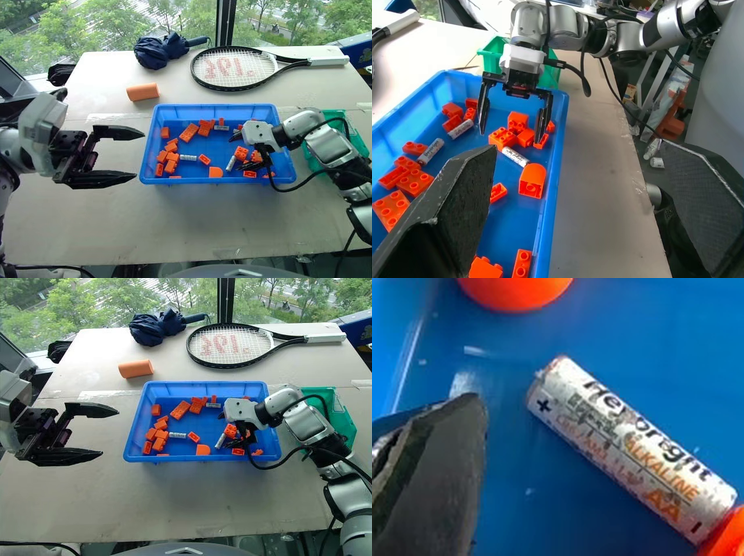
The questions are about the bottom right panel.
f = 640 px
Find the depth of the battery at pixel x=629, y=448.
Approximately 12.5 centimeters.
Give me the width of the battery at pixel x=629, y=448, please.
Approximately 1.3 centimeters.
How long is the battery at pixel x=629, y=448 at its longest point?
Approximately 4.6 centimeters.
